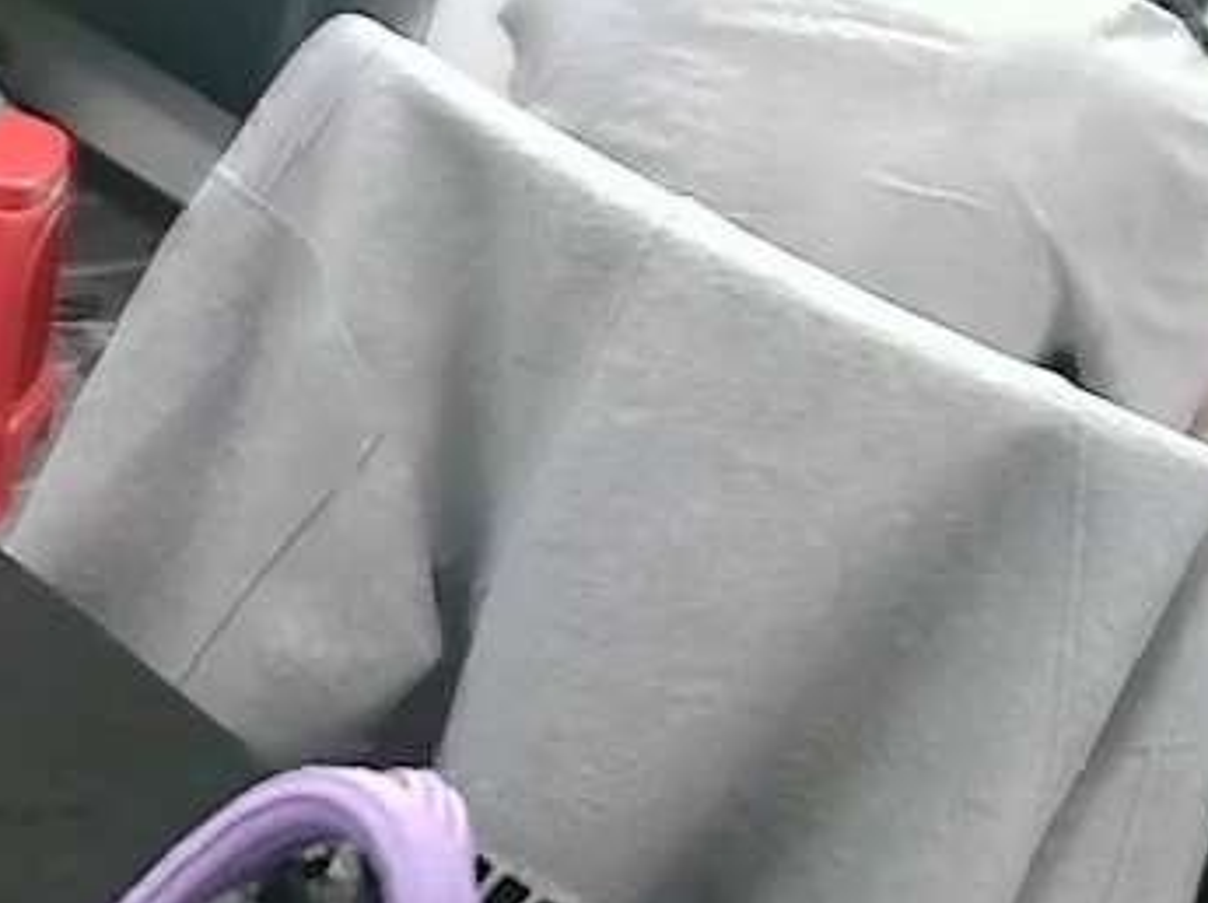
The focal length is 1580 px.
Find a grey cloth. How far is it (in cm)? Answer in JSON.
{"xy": [831, 628], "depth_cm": 69.6}
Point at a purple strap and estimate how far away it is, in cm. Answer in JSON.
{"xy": [404, 820], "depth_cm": 12.3}
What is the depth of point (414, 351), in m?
0.759
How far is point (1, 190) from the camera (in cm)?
162.7
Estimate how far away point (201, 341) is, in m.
0.791
